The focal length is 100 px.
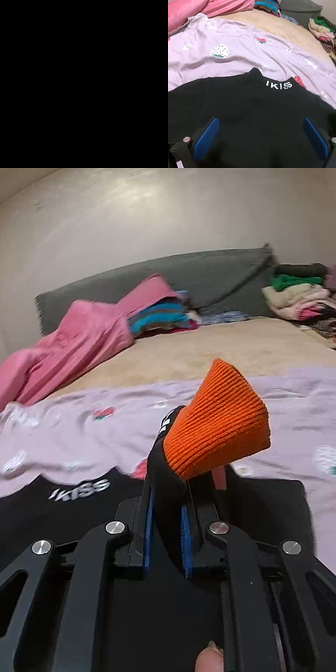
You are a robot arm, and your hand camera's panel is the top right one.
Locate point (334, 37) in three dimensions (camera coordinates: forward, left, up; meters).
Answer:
(1.156, -1.321, 0.797)

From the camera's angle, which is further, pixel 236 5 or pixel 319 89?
pixel 236 5

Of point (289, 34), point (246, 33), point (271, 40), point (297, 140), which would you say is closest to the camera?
point (297, 140)

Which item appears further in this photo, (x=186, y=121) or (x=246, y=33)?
(x=246, y=33)

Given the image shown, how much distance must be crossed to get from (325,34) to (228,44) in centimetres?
158.7

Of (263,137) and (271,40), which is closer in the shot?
(263,137)

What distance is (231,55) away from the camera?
0.292m

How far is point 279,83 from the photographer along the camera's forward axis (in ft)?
0.942

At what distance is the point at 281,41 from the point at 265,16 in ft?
2.470

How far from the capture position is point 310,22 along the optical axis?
1.400 meters

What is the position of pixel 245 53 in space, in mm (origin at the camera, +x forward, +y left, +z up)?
(335, 24, 104)

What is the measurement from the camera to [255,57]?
1.133 feet

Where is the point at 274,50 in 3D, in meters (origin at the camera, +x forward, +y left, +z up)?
(0.442, -0.101, 0.152)

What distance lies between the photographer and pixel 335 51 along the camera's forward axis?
124.9cm

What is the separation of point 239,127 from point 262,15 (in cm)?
116.5

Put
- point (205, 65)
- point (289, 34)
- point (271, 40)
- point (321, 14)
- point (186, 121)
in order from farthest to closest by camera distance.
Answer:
point (321, 14)
point (289, 34)
point (271, 40)
point (205, 65)
point (186, 121)

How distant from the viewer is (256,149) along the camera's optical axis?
161 millimetres

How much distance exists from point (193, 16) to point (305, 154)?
0.749 metres

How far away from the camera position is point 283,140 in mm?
183

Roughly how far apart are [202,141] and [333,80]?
684 mm

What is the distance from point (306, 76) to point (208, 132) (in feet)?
1.375

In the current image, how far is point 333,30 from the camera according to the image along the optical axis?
44.00 inches

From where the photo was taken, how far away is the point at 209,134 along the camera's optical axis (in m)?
0.086
